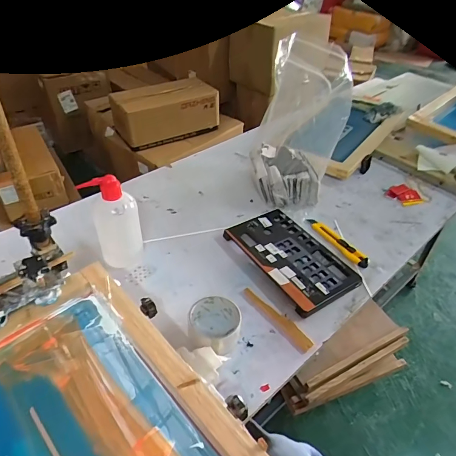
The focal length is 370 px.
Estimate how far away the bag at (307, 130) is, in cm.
79.6
